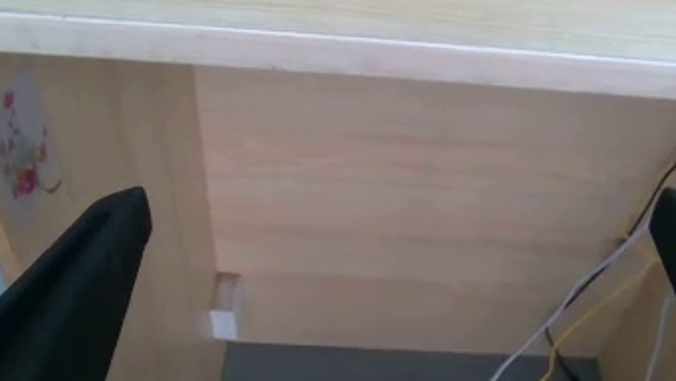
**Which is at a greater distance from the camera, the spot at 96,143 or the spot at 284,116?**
the spot at 284,116

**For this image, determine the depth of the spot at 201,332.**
approximately 99.3 centimetres

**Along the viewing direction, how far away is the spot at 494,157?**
approximately 94.6 centimetres

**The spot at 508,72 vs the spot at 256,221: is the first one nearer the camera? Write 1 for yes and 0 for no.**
1

